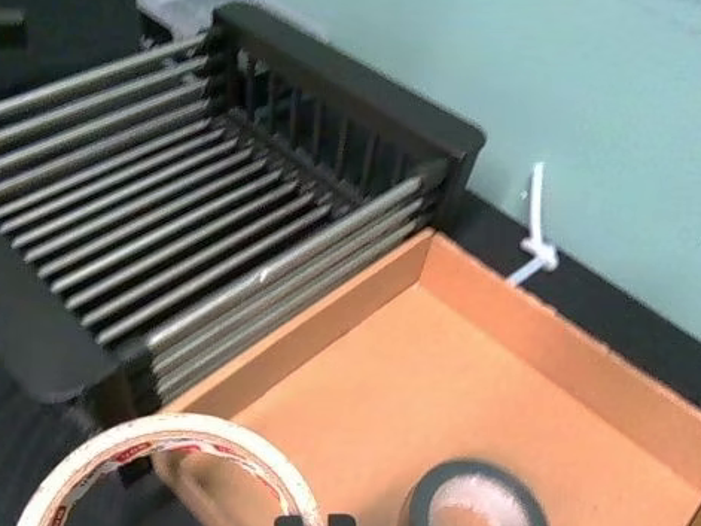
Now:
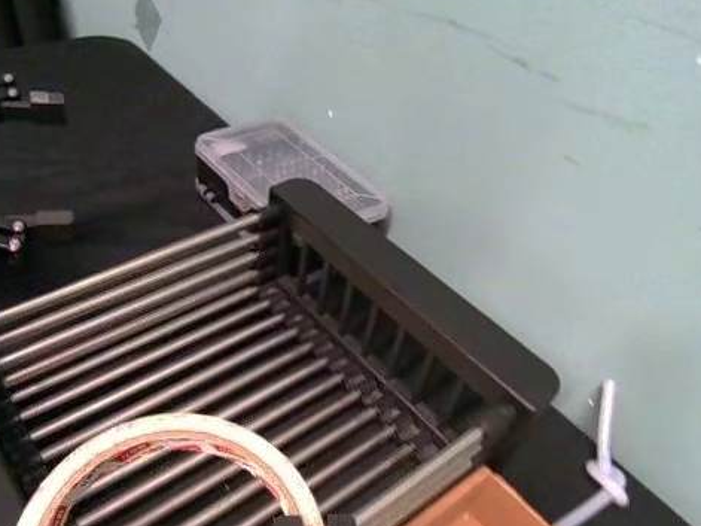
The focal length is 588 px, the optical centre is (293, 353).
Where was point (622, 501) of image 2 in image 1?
[552, 265]
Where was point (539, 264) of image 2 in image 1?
[468, 61]
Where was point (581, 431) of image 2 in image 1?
[516, 222]
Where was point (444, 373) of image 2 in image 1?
[385, 151]
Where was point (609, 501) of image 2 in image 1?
[540, 267]
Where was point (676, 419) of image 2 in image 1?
[594, 185]
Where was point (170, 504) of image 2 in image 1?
[146, 288]
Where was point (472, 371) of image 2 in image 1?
[408, 136]
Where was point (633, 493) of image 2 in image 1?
[562, 263]
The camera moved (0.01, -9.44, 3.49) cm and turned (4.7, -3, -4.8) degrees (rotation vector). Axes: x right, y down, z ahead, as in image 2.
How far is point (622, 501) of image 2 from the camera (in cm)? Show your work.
In image 1: (552, 265)
Lens distortion: small
Without the rotation = (552, 265) rotated by (-4.7, 3, 4.8) degrees = (592, 336)
Disparity in y = 336 - 501 = -165 px
Pixels from centre = 336 - 353 = -17 px
Depth = (focal length * move down - pixels from centre * move ahead) / disparity = (588 * (-9.44) - (-17) * 3.49) / (-165) = (-5550.72 - (-59.33)) / (-165) = -5491.39 / (-165) = 33.3 cm
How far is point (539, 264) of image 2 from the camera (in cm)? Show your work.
In image 1: (468, 61)
Lens distortion: small
Without the rotation = (468, 61) rotated by (-4.7, 3, 4.8) degrees = (517, 131)
Disparity in y = 131 - 264 = -133 px
Pixels from centre = 131 - 353 = -222 px
Depth = (focal length * move down - pixels from centre * move ahead) / disparity = (588 * (-9.44) - (-222) * 3.49) / (-133) = (-5550.72 - (-774.78)) / (-133) = -4775.94 / (-133) = 35.9 cm
